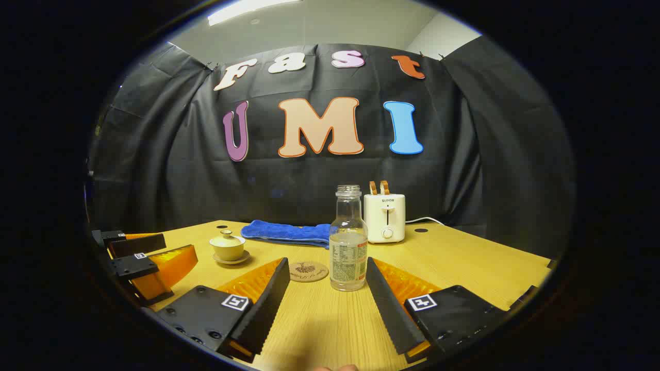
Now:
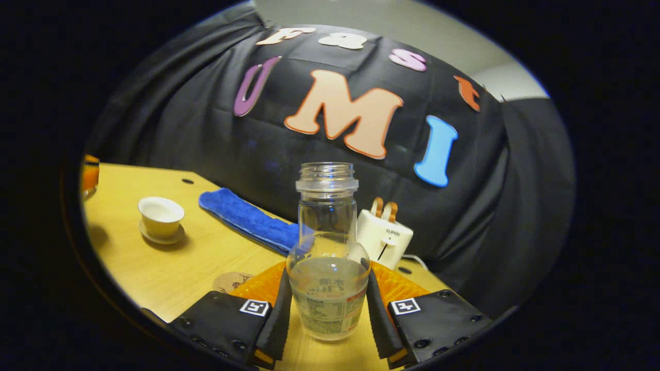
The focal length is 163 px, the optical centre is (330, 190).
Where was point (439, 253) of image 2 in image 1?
[447, 207]
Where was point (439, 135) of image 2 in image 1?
[399, 114]
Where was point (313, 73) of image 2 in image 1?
[280, 105]
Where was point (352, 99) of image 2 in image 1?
[320, 115]
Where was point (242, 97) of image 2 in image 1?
[232, 144]
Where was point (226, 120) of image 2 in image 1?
[228, 167]
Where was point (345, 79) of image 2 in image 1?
[307, 100]
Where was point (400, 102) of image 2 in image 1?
[356, 101]
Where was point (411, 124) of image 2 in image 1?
[373, 115]
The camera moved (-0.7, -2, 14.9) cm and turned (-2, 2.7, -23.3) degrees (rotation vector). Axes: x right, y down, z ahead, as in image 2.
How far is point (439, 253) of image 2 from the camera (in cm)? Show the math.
Match in image 1: (447, 207)
Lens distortion: too large to triangulate
Depth ~ 61.4 cm
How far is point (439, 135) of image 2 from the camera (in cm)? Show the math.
Match in image 1: (399, 114)
Lens distortion: too large to triangulate
Depth ~ 58.3 cm
